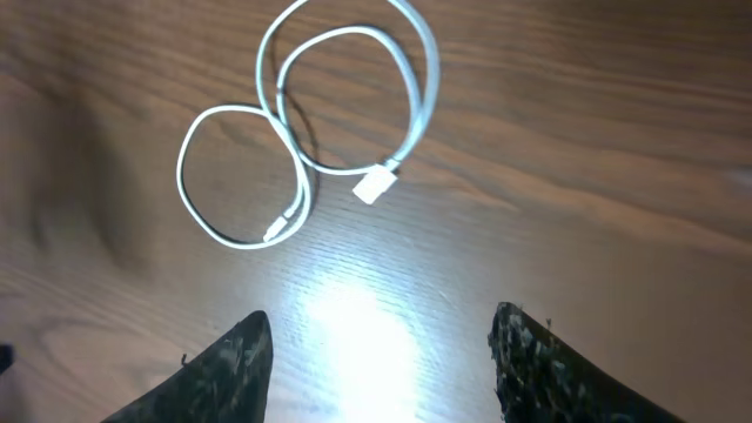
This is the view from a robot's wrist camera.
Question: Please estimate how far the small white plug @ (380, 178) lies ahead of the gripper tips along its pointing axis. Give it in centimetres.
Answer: About 16.5 cm, forward only.

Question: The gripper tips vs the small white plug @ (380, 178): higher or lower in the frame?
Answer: In the frame, the gripper tips appear lower than the small white plug @ (380, 178).

